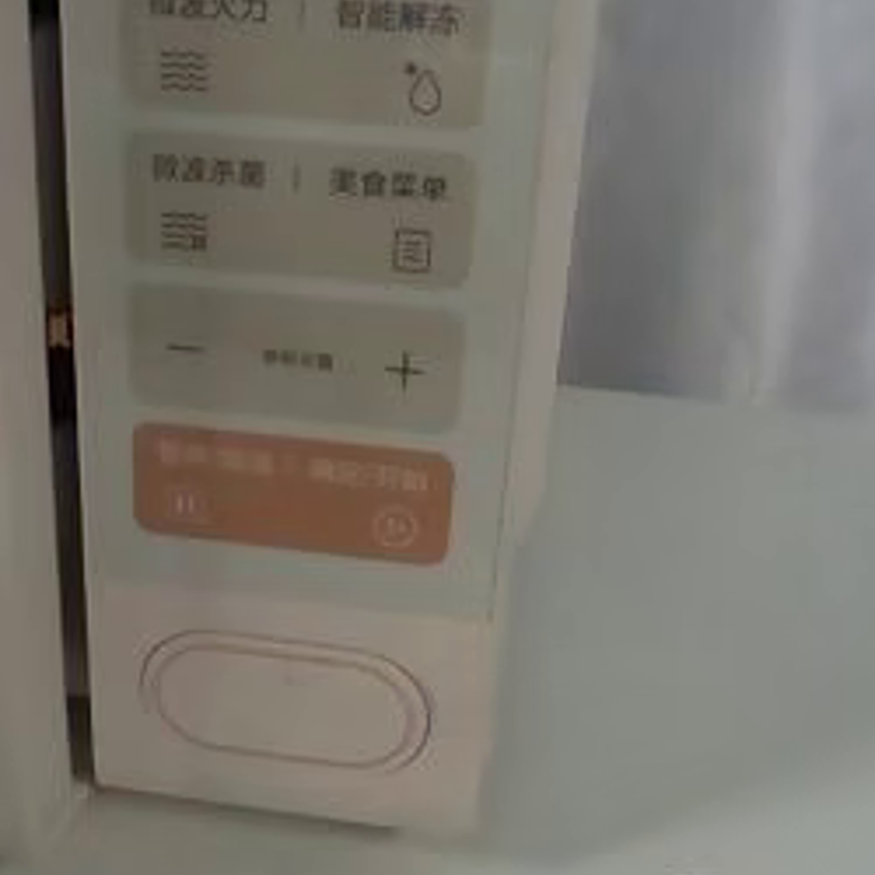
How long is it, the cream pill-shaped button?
The object referred to as the cream pill-shaped button is roughly 5.7 cm long.

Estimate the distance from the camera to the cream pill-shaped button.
The cream pill-shaped button appears at a camera distance of 27.3 cm.

